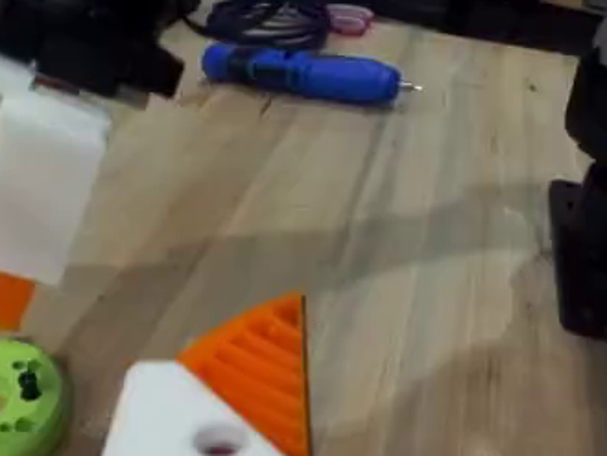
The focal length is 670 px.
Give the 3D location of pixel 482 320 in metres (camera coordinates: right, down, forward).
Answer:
(0.117, 0.060, 0.434)

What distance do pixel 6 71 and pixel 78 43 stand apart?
2.9 cm

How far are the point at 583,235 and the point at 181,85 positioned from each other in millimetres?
424

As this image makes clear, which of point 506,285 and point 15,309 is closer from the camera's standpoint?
point 15,309

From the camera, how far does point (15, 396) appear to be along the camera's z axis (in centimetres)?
32.4

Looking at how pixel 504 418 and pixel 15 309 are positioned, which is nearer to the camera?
pixel 15 309

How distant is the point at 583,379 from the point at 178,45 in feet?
1.95

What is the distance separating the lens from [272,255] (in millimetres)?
474

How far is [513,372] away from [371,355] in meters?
0.09

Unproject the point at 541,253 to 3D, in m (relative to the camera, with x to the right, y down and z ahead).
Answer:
(0.180, 0.020, 0.505)

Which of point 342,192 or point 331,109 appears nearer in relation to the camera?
point 342,192

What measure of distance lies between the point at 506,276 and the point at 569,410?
12.5 cm

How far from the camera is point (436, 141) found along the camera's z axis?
0.65 metres

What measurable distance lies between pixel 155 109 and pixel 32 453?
1.336ft

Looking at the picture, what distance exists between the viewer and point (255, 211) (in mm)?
518

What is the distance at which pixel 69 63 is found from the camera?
225mm

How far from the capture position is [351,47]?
85.8 cm

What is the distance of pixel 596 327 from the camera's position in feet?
1.40

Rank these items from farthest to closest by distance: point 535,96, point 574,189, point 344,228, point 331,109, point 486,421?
point 535,96 → point 331,109 → point 574,189 → point 344,228 → point 486,421

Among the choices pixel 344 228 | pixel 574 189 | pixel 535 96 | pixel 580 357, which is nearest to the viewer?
pixel 580 357

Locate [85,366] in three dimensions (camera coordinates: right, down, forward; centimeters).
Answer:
(-12.1, 7.7, 37.0)

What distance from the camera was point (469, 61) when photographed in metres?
0.85

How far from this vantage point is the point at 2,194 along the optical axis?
0.24m
